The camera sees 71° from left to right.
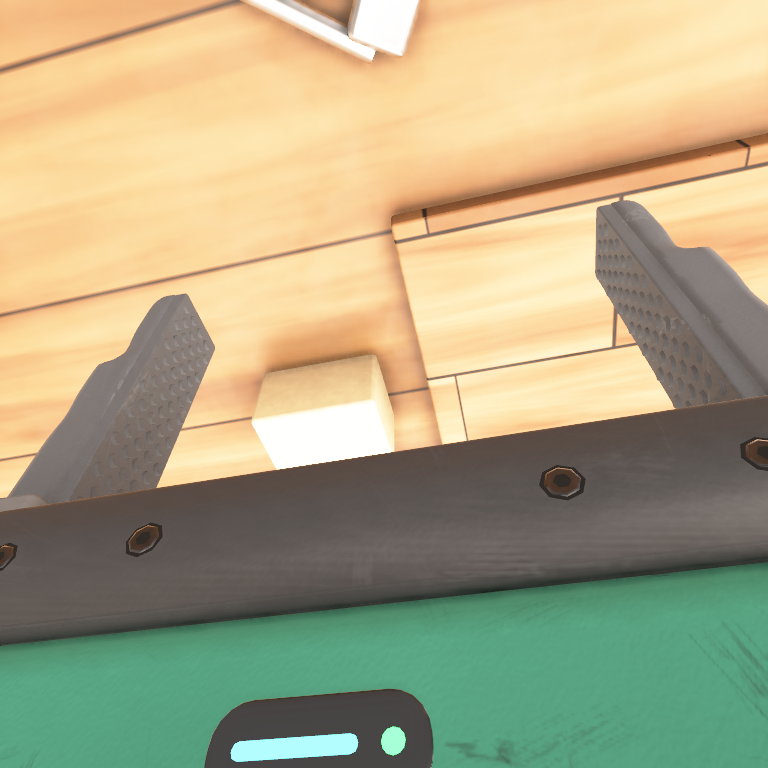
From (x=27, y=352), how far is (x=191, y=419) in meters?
0.115

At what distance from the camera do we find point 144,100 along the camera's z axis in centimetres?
26.5

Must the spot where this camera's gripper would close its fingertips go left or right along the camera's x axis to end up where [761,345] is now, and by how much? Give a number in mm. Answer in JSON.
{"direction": "right", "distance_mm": 58}

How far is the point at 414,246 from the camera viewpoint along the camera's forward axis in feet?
0.978

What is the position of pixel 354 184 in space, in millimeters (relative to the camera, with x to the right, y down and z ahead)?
(-16, -107, 290)

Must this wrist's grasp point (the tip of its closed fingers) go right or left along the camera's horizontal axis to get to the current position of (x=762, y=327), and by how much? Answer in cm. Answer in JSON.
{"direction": "right", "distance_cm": 6.1}

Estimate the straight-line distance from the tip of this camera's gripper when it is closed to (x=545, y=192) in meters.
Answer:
0.168

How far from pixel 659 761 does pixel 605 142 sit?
29.6cm

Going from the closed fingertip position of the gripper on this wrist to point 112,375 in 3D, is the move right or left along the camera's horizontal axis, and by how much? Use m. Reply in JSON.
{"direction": "left", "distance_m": 0.063}

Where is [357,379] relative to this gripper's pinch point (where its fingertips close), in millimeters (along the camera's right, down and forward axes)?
(-18, 25, 193)

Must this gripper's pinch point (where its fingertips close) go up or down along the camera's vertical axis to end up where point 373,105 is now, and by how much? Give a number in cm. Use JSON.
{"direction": "up", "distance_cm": 10.9}

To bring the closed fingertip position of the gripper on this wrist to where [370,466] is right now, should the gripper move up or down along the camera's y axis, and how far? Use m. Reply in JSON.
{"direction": "down", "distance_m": 0.038}

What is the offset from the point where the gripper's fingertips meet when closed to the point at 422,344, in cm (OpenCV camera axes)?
(2.3, 0.3, 19.1)

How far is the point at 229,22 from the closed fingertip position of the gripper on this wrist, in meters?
0.179

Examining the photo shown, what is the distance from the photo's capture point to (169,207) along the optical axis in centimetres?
29.9

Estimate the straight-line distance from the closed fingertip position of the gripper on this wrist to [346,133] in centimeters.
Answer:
16.0

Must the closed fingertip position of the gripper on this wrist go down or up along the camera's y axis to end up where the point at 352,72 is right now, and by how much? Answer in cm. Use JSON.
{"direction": "up", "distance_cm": 12.0}

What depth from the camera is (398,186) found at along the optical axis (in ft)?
0.954

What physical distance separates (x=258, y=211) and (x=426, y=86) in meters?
0.109

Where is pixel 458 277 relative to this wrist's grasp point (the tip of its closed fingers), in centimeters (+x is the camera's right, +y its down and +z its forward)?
(4.2, -3.3, 16.0)
